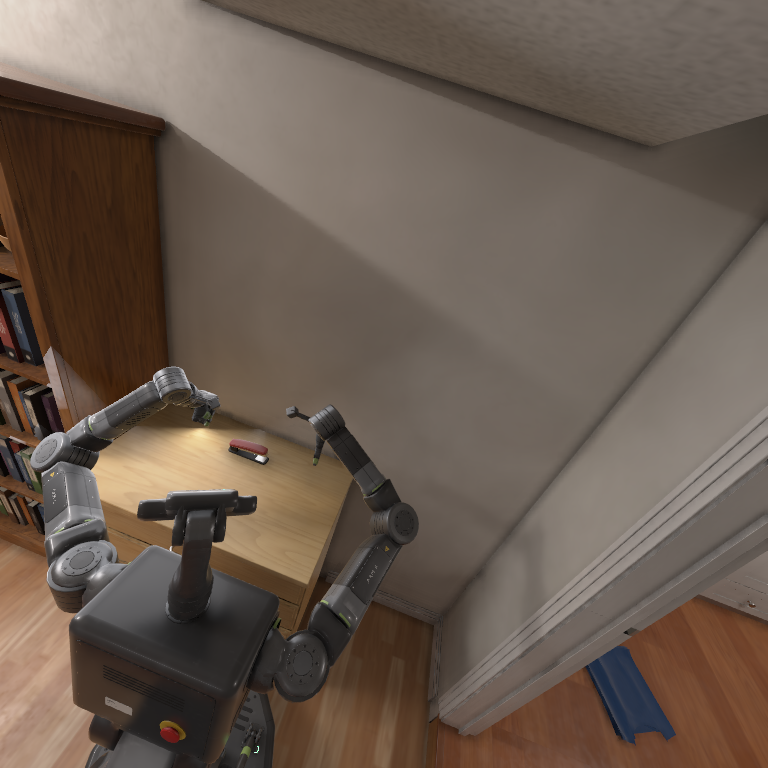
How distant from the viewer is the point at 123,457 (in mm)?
1087

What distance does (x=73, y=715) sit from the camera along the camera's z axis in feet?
3.84

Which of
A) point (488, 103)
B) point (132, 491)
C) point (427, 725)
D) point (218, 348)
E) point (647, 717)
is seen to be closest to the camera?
point (488, 103)

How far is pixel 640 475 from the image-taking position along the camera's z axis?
80.0 cm

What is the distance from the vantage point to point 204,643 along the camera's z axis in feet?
1.78

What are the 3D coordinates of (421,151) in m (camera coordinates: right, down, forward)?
(0.089, -0.551, 0.798)

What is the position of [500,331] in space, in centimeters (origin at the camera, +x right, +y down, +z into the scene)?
(33.2, -14.9, 95.8)

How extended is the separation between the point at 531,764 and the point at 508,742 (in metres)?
0.10

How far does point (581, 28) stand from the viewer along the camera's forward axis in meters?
0.38

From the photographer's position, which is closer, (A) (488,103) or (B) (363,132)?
(A) (488,103)

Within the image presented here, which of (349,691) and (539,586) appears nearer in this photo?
(539,586)

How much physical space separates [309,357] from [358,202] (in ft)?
1.65

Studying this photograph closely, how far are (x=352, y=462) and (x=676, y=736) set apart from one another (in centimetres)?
206.8

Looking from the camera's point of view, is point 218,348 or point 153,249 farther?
point 218,348

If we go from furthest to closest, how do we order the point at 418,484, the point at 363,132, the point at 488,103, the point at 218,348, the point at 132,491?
the point at 418,484, the point at 218,348, the point at 132,491, the point at 363,132, the point at 488,103

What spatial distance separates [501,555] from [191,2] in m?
1.87

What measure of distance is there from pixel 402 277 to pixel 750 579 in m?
2.72

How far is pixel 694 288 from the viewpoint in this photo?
80.7 cm

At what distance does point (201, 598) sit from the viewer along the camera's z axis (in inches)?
21.97

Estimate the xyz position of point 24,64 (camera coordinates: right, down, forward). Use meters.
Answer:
(-0.963, -0.856, 0.901)

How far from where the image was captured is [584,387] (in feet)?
3.22

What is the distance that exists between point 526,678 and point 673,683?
4.443 feet

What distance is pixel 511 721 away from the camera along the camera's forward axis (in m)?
1.38
